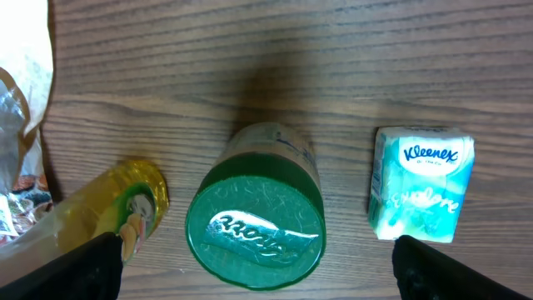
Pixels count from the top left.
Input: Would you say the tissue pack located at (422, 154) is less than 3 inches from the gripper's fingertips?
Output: No
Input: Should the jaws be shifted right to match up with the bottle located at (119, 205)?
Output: No
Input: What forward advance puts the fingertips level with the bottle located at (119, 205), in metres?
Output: 0.064
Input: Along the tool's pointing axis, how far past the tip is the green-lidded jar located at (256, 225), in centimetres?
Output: 1.7
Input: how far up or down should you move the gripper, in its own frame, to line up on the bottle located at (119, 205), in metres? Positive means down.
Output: 0.029
